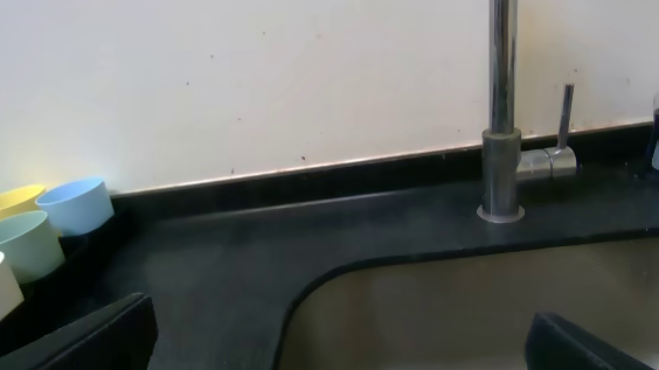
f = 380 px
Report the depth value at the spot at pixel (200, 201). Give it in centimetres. 53.0
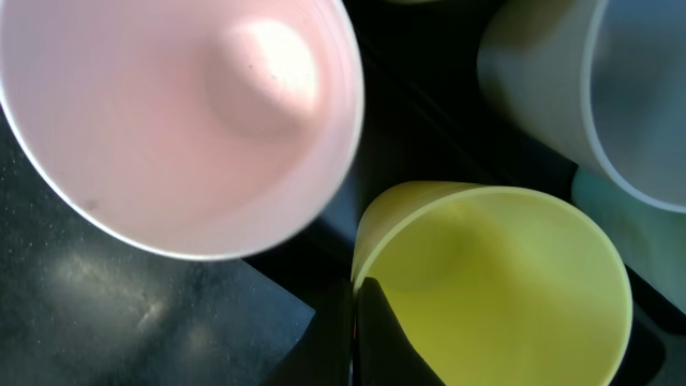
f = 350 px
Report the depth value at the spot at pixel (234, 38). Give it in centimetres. 14.0
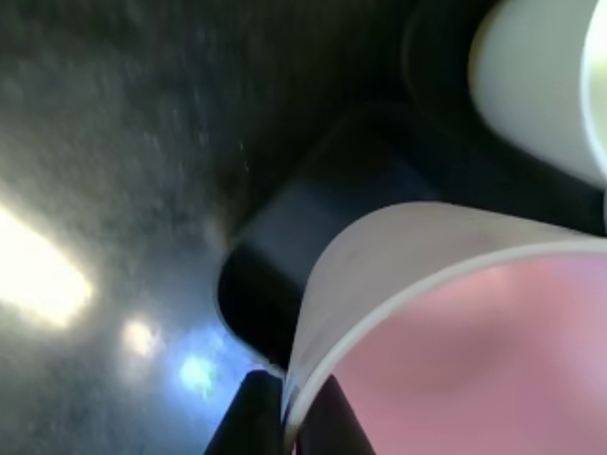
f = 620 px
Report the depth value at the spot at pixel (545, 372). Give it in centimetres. 15.4
